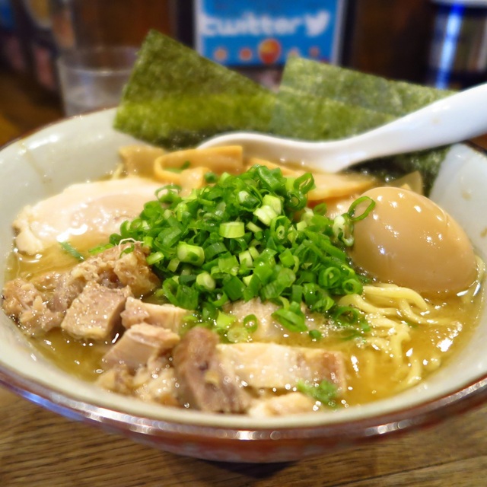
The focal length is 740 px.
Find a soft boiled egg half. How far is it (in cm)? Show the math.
Location: (412, 243)
Edge pixels: (356, 209), (473, 279)
Apparent size = √((473 − 356)² + (279 − 209)²) = 136 px
Real size ≈ 5.1 cm
Distance = focal length × real size / apparent size = 740 × 5.1 / 136 = 27.7 cm
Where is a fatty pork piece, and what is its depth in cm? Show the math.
Location: (83, 213)
Edge pixels: (16, 236), (159, 186)
Apparent size = √((159 − 16)² + (236 − 186)²) = 151 px
Real size ≈ 6.5 cm
Distance = focal length × real size / apparent size = 740 × 6.5 / 151 = 31.9 cm
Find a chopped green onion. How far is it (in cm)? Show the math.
Location: (250, 249)
Edge pixels: (122, 224), (362, 277)
Apparent size = √((362 − 122)² + (277 − 224)²) = 246 px
Real size ≈ 8.8 cm
Distance = focal length × real size / apparent size = 740 × 8.8 / 246 = 26.5 cm
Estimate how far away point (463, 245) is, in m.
0.277
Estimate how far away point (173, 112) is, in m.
0.367
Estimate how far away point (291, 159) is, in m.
0.357
